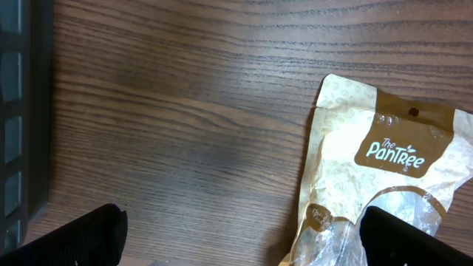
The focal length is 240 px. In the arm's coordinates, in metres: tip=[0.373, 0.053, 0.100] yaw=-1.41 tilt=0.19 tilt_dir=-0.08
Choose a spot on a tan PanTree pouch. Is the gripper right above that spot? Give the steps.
Tan PanTree pouch: at (389, 161)
Where the gripper would land: (230, 139)
Gap right in the image ≈ 0.132 m
Gap up in the image ≈ -0.015 m
Image right, in the arm's axes = (cos(yaw), sin(yaw)) = (cos(-1.41), sin(-1.41)) = (0.160, -0.987)
Image up, in the arm's axes = (-sin(yaw), cos(yaw)) = (0.987, 0.160)
Move = gap right × image right + gap up × image up = 0.132 × (0.160, -0.987) + (-0.015) × (0.987, 0.160) = (0.006, -0.133) m
Goal = tip + move = (0.373, 0.053) + (0.006, -0.133) = (0.379, -0.080) m
Distance to move = √(0.006² + (-0.133)²) = 0.133 m
Lined up (within 0.02 m)? 0.133 ≥ 0.02, so no
